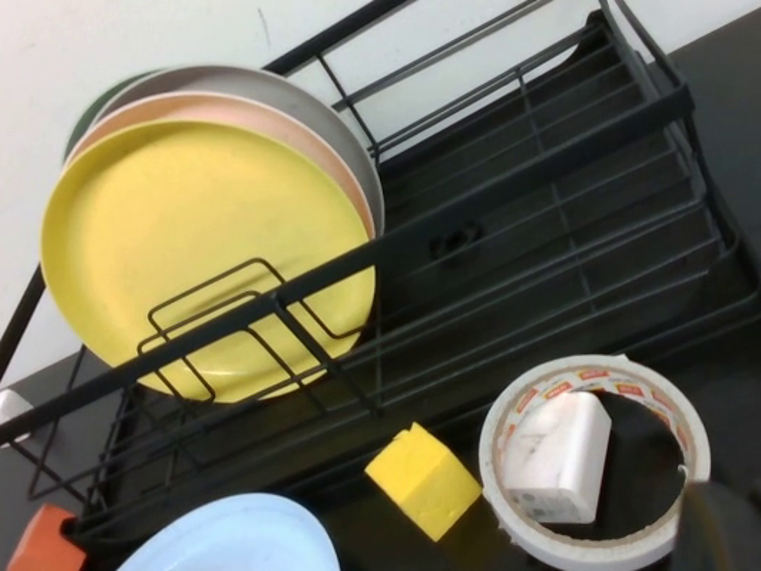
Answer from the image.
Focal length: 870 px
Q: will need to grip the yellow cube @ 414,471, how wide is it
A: 4.9 centimetres
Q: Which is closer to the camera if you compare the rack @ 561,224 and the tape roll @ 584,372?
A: The tape roll
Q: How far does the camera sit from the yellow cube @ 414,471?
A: 41.7 centimetres
